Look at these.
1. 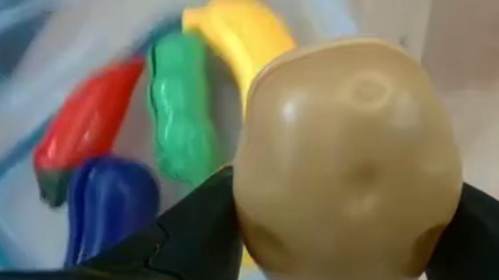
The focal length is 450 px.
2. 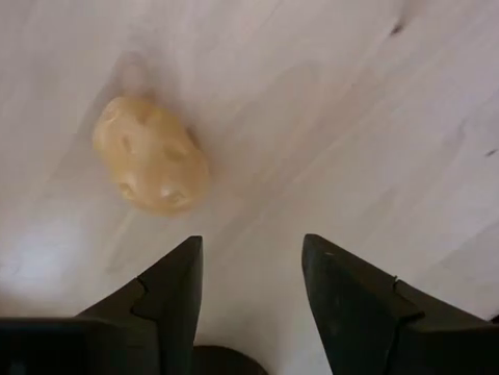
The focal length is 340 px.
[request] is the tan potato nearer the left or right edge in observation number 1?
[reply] right
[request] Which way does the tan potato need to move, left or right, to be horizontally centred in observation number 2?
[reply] right
